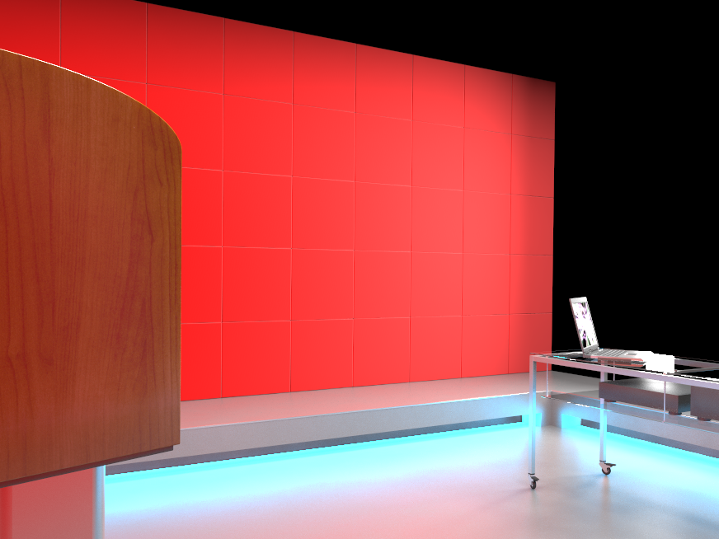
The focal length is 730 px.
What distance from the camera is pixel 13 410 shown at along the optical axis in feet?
2.27

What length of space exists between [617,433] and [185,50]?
12.6ft

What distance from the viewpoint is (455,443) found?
4.65 meters

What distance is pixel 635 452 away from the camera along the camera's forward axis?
175 inches

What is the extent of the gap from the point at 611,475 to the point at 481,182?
273cm

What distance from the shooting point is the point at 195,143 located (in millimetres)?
4731

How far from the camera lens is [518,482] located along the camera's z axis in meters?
3.80

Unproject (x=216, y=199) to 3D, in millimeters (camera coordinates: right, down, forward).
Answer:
(-936, -455, 4798)

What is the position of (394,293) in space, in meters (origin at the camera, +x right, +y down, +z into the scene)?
(0.26, 0.18, 5.51)

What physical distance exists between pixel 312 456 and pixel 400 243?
1882mm

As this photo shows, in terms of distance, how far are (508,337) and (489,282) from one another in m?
0.51

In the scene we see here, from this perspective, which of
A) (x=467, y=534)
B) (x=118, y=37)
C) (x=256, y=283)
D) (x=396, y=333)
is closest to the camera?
(x=467, y=534)

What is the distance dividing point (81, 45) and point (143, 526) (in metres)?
2.83

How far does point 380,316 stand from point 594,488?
7.12 feet

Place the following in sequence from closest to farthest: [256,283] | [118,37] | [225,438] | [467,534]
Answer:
[467,534] < [225,438] < [118,37] < [256,283]

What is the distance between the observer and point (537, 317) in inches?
246

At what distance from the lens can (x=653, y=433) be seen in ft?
14.8

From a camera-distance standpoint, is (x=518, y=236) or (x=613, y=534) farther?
(x=518, y=236)

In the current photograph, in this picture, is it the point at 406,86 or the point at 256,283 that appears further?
the point at 406,86

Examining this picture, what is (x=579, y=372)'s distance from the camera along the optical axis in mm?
6063

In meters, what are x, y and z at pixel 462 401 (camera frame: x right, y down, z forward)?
(0.68, 0.88, 4.83)

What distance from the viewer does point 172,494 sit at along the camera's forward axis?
139 inches

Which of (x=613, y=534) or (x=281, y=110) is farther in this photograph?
(x=281, y=110)
